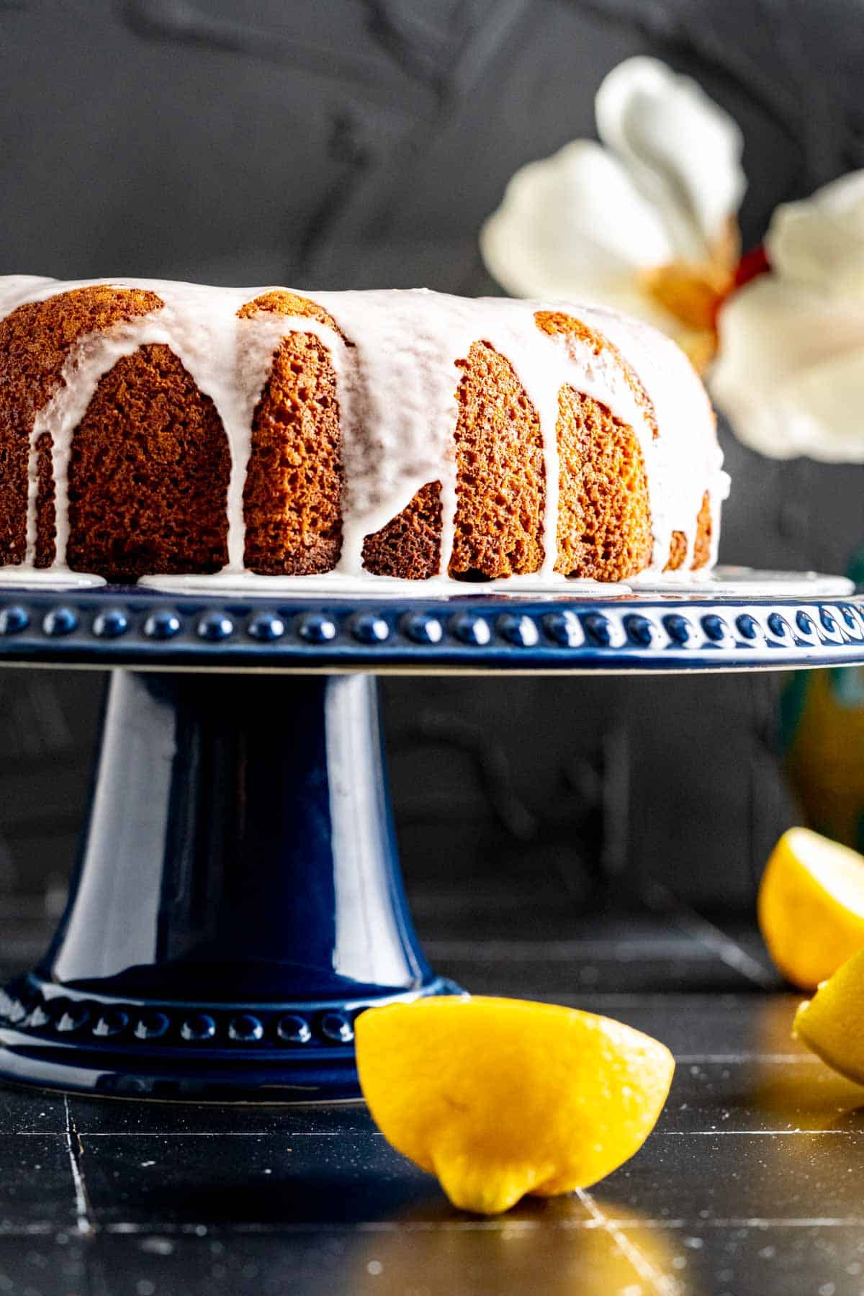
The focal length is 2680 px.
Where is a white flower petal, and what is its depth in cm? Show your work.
Position in the image: (675, 150)
Endpoints: (626, 60), (721, 236)
Size in pixels = sqrt((721 - 626)^2 + (236 - 60)^2) = 200 px
Real size: about 6.0 cm
Distance = focal length * real size / size in pixels = 2680 * 6.0 / 200 = 80.4 cm
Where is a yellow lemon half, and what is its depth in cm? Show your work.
Position in the image: (509, 1094)
Endpoints: (361, 1076), (659, 1109)
Size in pixels = sqrt((659 - 361)^2 + (1109 - 1076)^2) = 300 px
Real size: about 6.0 cm
Distance = focal length * real size / size in pixels = 2680 * 6.0 / 300 = 53.6 cm
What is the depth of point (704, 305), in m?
0.800
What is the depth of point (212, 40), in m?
0.848
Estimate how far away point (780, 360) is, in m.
0.774
